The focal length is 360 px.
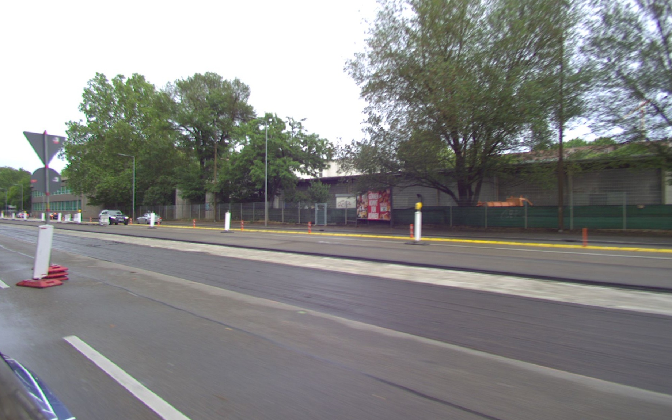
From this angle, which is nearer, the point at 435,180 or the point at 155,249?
the point at 155,249

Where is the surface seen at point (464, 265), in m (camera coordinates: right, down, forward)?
(3.25, 1.36, 9.29)

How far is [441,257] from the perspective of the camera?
1062 centimetres

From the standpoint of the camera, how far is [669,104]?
805 inches

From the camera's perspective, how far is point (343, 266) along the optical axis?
33.5 feet

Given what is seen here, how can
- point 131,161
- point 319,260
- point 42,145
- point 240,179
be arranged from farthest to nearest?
point 131,161
point 240,179
point 319,260
point 42,145

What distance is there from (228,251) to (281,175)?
23.3 metres

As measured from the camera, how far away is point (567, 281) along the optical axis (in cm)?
742

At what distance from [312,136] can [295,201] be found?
9.14m

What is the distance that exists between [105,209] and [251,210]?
46.4 meters

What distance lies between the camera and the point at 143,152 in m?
70.6

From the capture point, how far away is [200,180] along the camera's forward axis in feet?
178

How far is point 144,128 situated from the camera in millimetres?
66719

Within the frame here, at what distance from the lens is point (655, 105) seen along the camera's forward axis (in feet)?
66.2

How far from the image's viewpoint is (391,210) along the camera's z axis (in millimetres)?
30236

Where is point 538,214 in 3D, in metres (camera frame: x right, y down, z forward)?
(12.96, 0.26, 23.68)

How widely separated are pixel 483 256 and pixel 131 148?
65477mm

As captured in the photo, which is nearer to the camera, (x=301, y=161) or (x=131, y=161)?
(x=301, y=161)

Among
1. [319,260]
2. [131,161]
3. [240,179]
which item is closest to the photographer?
[319,260]

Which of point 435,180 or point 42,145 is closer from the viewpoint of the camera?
point 42,145

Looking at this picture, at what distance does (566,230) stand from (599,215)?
1.84 m

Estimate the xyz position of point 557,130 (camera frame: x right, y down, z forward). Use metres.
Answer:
(11.82, -4.10, 19.72)

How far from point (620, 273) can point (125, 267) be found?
41.3 ft
